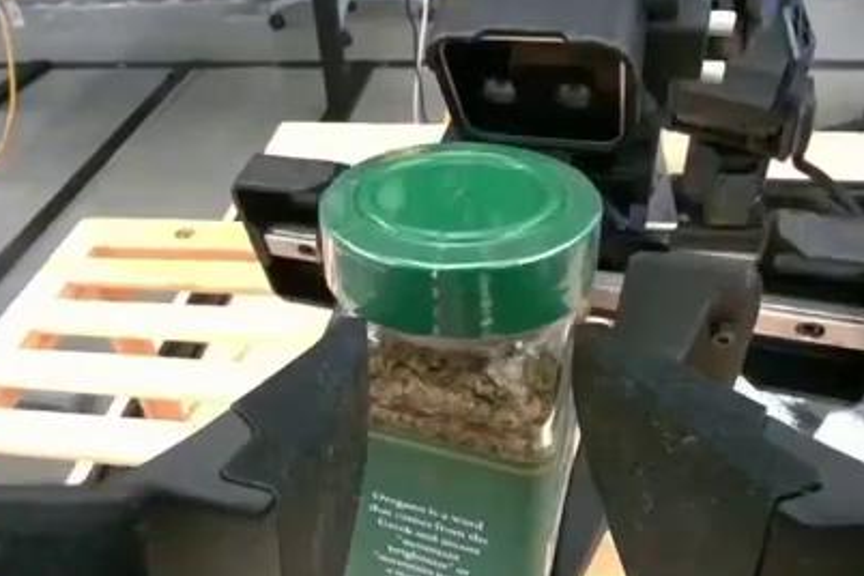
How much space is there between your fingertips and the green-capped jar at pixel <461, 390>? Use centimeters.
The green-capped jar at pixel <461, 390> lies roughly 0.6 centimeters from the fingertips.
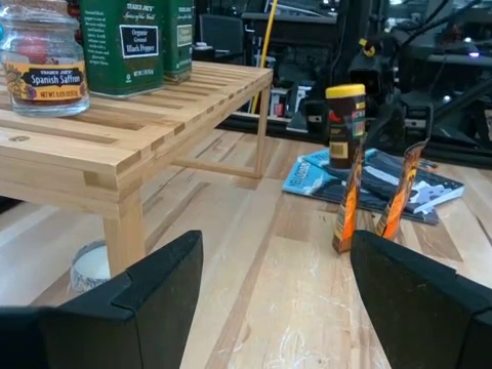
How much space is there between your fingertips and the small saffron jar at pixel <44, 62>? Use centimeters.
The small saffron jar at pixel <44, 62> lies roughly 15.7 centimeters from the fingertips.
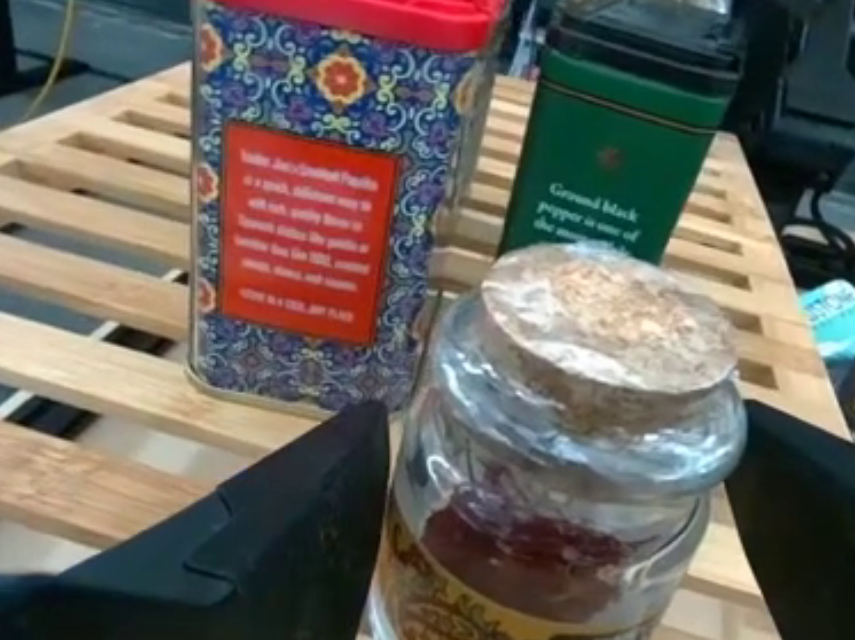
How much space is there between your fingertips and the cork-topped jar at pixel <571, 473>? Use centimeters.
The cork-topped jar at pixel <571, 473> lies roughly 3.3 centimeters from the fingertips.
